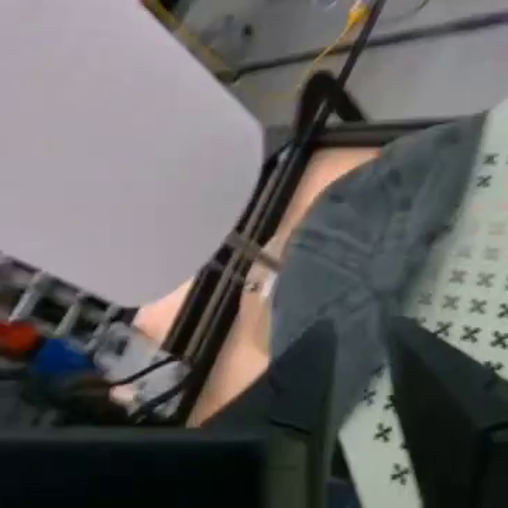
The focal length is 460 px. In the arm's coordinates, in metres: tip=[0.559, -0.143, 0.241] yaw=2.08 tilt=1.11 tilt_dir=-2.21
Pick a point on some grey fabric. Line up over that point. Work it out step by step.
Grey fabric: at (374, 223)
Where the gripper would land: (497, 412)
Offset right in the image ≈ -0.035 m
Offset up in the image ≈ 0.095 m
Image right, in the arm's axes = (cos(yaw), sin(yaw)) = (cos(2.08), sin(2.08)) = (-0.487, 0.873)
Image up, in the arm's axes = (-sin(yaw), cos(yaw)) = (-0.873, -0.487)
Move = offset right * image right + offset up * image up = -0.035 * (-0.487, 0.873) + 0.095 * (-0.873, -0.487) = (-0.066, -0.077) m
Goal = tip + move = (0.559, -0.143) + (-0.066, -0.077) = (0.493, -0.220) m
Length of the move = sqrt((-0.066)^2 + (-0.077)^2) = 0.101 m
Lined up before the move (within 0.02 m)? 0.101 >= 0.02, so no
